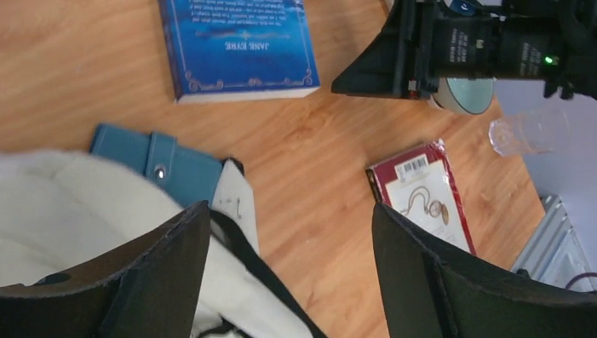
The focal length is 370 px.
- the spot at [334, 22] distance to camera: 46.2cm
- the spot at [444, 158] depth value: 50.4cm
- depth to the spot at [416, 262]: 9.7cm
